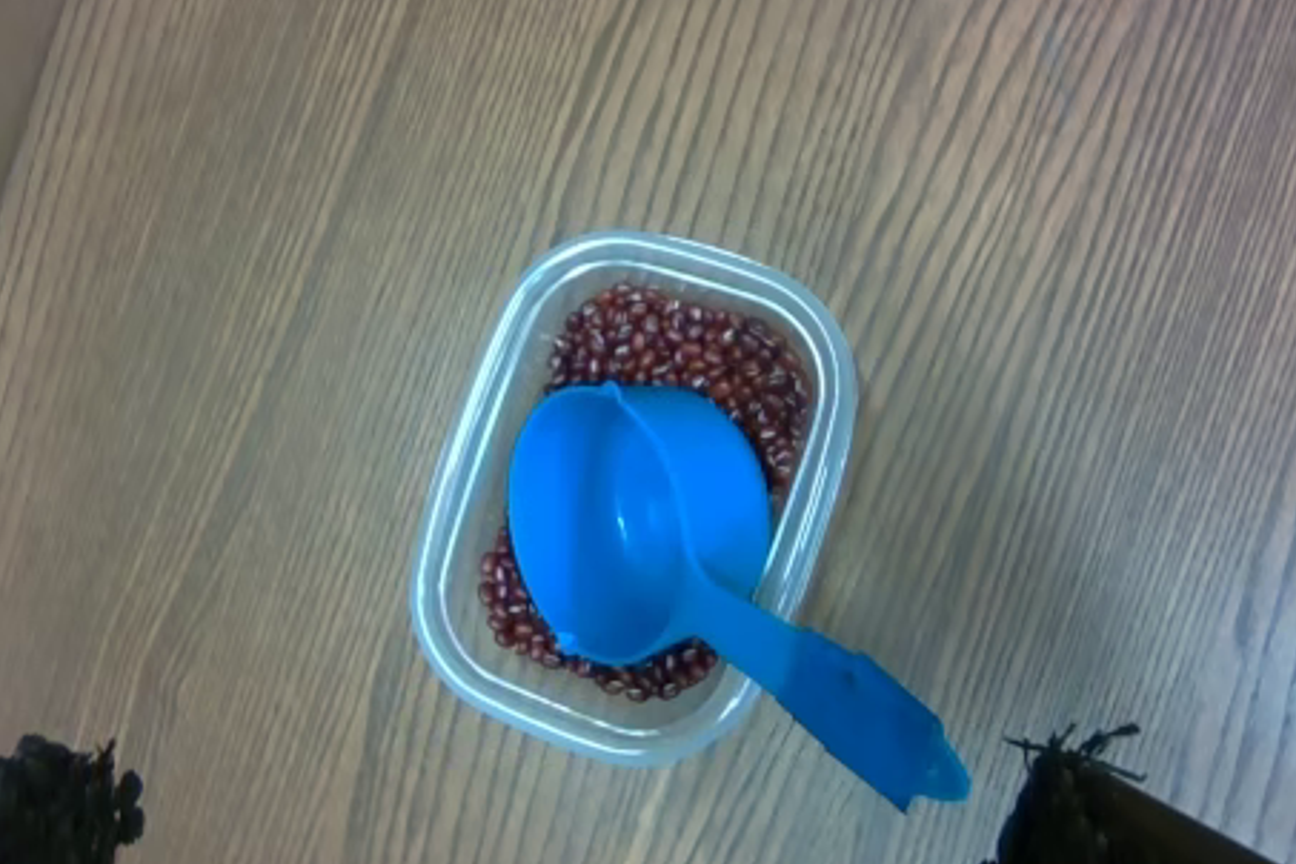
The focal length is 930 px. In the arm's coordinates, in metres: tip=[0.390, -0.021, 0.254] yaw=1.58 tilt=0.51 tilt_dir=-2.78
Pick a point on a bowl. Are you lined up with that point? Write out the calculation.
Bowl: pixel (556, 705)
Spot straight below the gripper: (686, 611)
Gap right in the picture ≈ -0.044 m
Gap up in the picture ≈ -0.035 m
Picture right, in the arm's axes = (cos(yaw), sin(yaw)) = (cos(1.58), sin(1.58)) = (-0.009, 1.000)
Picture up, in the arm's axes = (-sin(yaw), cos(yaw)) = (-1.000, -0.009)
Move = gap right * picture right + gap up * picture up = -0.044 * (-0.009, 1.000) + (-0.035) * (-1.000, -0.009) = (0.035, -0.044) m
Target = tip + move = (0.390, -0.021) + (0.035, -0.044) = (0.425, -0.065) m
Length of the move = sqrt(0.035^2 + (-0.044)^2) = 0.056 m
Lined up (within 0.02 m)? 0.056 >= 0.02, so no
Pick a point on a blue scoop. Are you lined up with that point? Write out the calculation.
Blue scoop: pixel (639, 499)
Spot straight below the gripper: (686, 611)
Gap right in the picture ≈ -0.020 m
Gap up in the picture ≈ 0.031 m
Picture right, in the arm's axes = (cos(yaw), sin(yaw)) = (cos(1.58), sin(1.58)) = (-0.009, 1.000)
Picture up, in the arm's axes = (-sin(yaw), cos(yaw)) = (-1.000, -0.009)
Move = gap right * picture right + gap up * picture up = -0.020 * (-0.009, 1.000) + 0.031 * (-1.000, -0.009) = (-0.031, -0.020) m
Target = tip + move = (0.390, -0.021) + (-0.031, -0.020) = (0.359, -0.041) m
Length of the move = sqrt((-0.031)^2 + (-0.020)^2) = 0.037 m
Lined up (within 0.02 m)? 0.037 >= 0.02, so no
